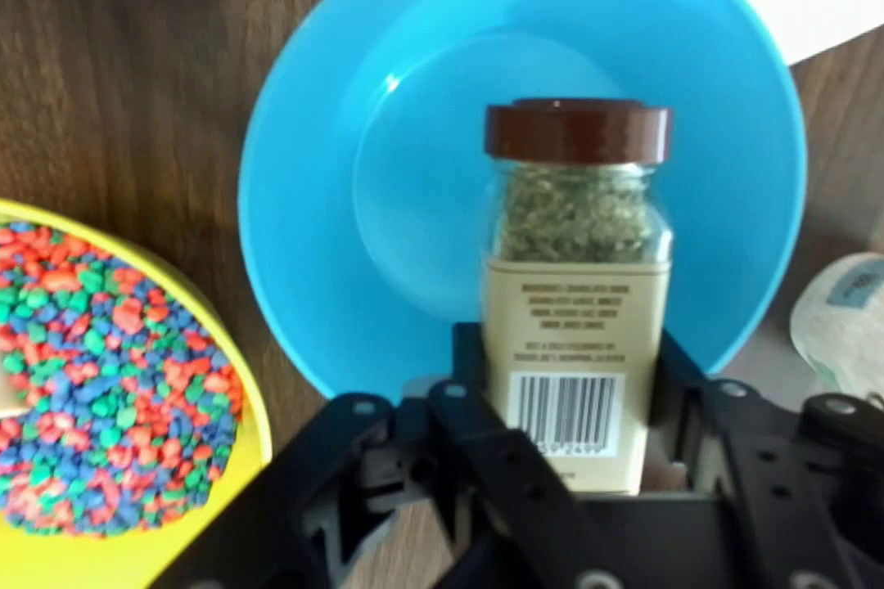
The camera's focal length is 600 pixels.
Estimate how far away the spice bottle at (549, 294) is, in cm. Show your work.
Real size ≈ 4.1 cm
Edge pixels: (484, 294), (665, 296)
Size in pixels = √((665 - 484)² + (296 - 294)²) = 181 px
Distance = focal length · real size / size in pixels = 600 · 4.1 / 181 = 13.6 cm
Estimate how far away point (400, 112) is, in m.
0.230
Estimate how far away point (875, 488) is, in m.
0.109
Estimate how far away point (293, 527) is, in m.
0.087
